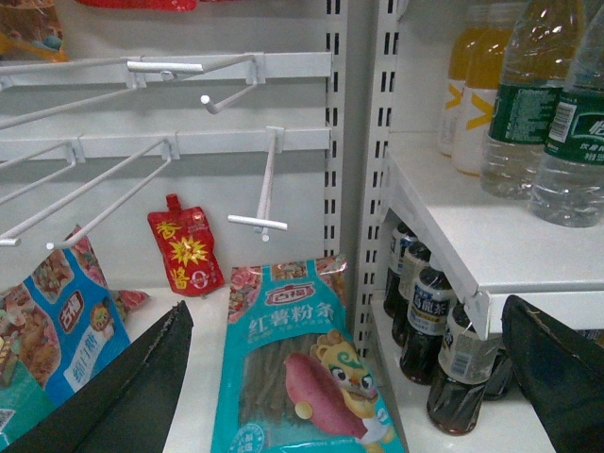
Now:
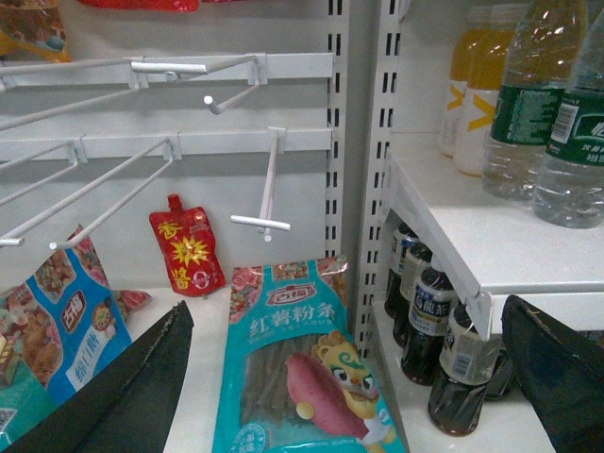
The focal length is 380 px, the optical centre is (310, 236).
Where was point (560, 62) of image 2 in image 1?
[558, 61]
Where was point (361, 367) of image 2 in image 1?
[360, 367]
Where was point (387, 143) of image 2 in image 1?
[385, 143]
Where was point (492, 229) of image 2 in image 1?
[490, 228]
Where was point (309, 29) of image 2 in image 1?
[307, 28]
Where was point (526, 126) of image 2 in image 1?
[524, 125]
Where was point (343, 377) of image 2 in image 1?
[342, 377]
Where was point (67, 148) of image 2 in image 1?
[65, 148]
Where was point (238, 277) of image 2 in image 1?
[236, 277]
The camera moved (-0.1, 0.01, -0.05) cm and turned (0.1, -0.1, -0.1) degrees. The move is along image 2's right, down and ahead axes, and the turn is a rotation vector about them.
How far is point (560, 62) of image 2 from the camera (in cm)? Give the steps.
Match in image 1: (558, 61)
Lens distortion: small
Corrected for the turn = (558, 61) rotated by (-0.1, 0.1, 0.1) degrees = (559, 62)
Disparity in x = 559 - 560 = -1 px, too small to triangulate
Estimated depth ≈ 33.3 cm
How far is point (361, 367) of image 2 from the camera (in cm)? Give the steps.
Match in image 1: (360, 367)
Lens distortion: small
Corrected for the turn = (360, 367) rotated by (-0.1, 0.1, 0.1) degrees = (360, 368)
Disparity in x = 360 - 361 = -1 px, too small to triangulate
Estimated depth ≈ 47.5 cm
